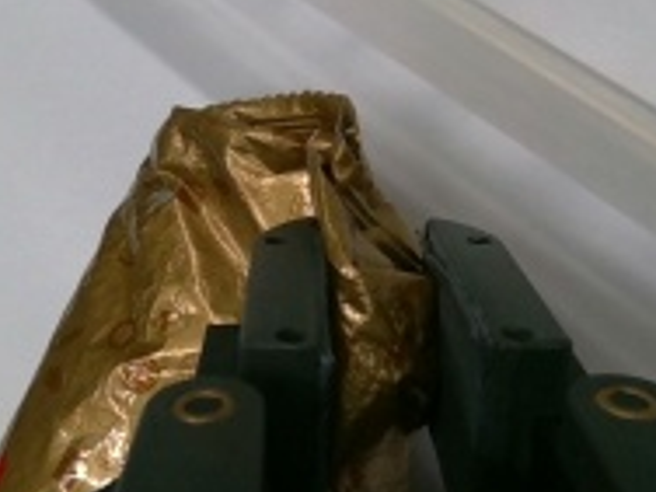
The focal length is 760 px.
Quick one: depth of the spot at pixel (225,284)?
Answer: Approximately 0.10 m
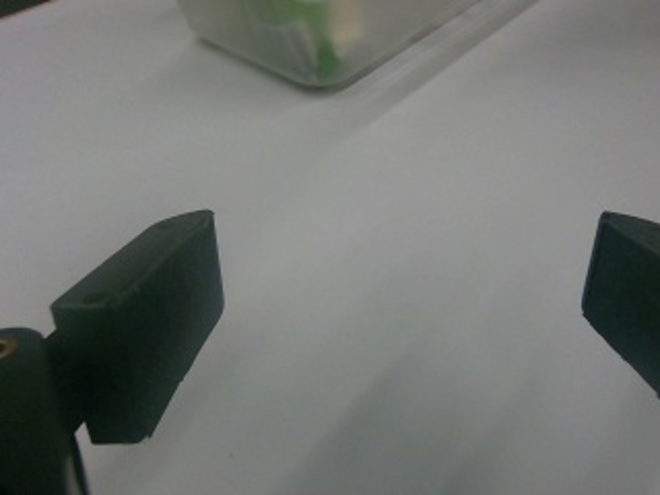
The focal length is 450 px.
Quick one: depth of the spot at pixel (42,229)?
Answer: Approximately 0.20 m
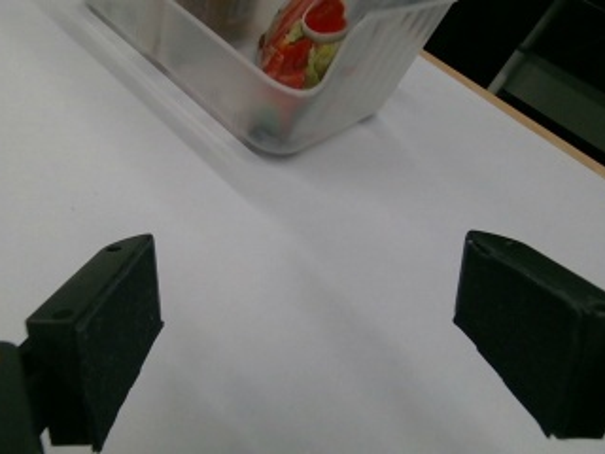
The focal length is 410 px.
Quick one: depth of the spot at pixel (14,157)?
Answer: Approximately 0.19 m
